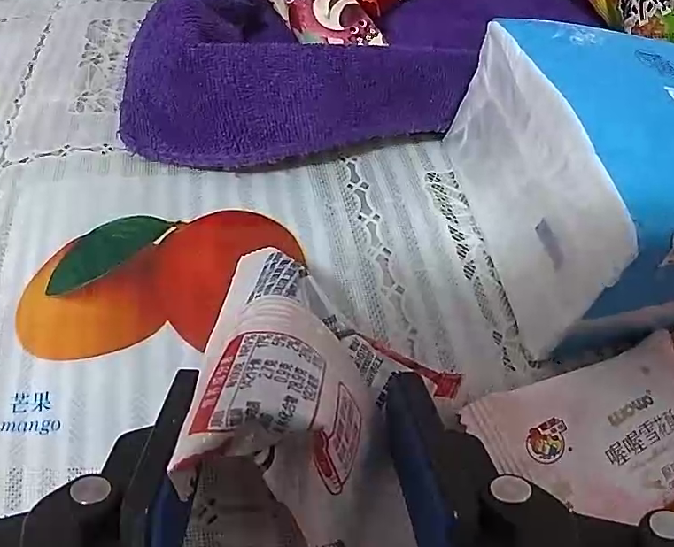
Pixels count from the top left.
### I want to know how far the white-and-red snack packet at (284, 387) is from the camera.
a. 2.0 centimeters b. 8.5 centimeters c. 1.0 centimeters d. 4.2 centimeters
b

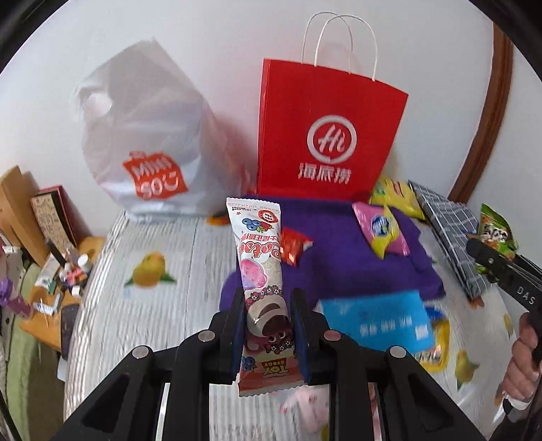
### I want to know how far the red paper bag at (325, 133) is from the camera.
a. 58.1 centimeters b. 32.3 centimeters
b

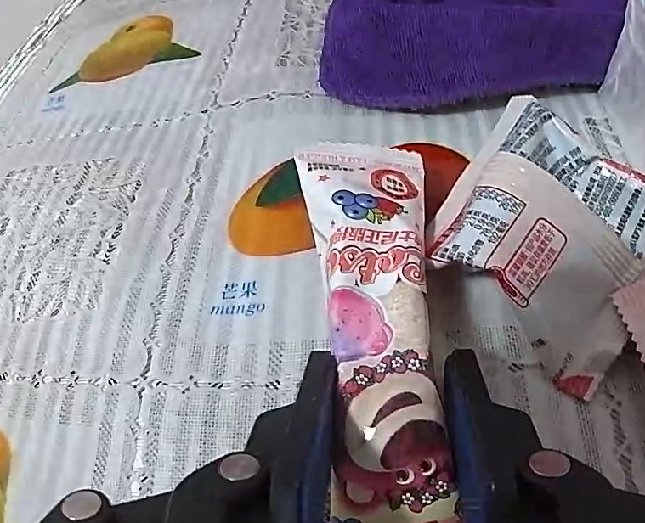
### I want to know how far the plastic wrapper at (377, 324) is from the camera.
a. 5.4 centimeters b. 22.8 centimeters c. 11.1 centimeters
c

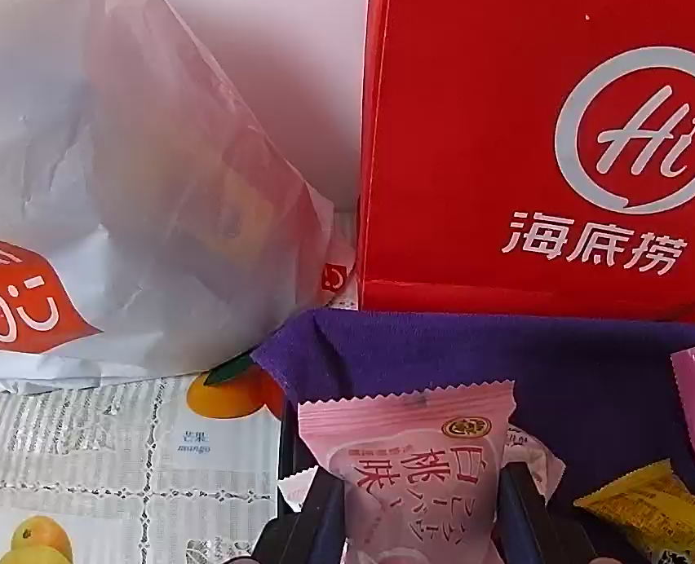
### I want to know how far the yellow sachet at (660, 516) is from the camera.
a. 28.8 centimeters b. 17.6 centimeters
b

